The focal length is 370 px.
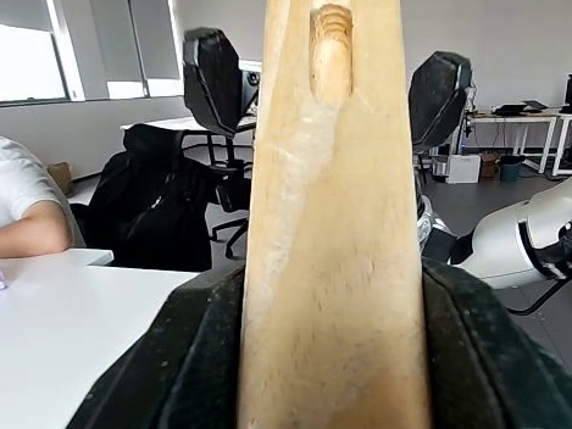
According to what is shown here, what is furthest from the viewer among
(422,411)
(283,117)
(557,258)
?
(557,258)

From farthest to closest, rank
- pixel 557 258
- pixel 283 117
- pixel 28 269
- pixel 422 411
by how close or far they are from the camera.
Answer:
1. pixel 28 269
2. pixel 557 258
3. pixel 283 117
4. pixel 422 411

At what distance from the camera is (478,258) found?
315 millimetres

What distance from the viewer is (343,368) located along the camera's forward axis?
0.066 metres

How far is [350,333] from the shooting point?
6.8cm

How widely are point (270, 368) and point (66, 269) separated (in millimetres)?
869

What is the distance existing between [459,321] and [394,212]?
27 mm

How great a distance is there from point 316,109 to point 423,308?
50mm

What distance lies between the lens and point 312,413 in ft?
0.212

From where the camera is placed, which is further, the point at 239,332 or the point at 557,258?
the point at 557,258

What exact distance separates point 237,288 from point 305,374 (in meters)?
0.022

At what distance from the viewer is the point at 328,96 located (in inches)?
3.46

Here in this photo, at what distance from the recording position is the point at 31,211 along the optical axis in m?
0.914

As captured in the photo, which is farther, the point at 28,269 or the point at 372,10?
the point at 28,269

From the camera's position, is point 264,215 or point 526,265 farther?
point 526,265

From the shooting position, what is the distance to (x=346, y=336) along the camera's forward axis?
68 millimetres

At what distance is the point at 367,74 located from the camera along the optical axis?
9.0 centimetres

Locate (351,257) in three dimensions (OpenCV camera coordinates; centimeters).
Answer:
(1.3, 0.9, 7.4)

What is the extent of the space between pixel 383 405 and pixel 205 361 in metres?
0.033

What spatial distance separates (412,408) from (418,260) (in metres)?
0.029

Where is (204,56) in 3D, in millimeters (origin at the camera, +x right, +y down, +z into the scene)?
(-36, -70, 177)

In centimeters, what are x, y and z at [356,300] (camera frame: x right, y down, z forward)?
(1.4, 1.7, 7.0)

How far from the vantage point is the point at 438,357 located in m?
0.064
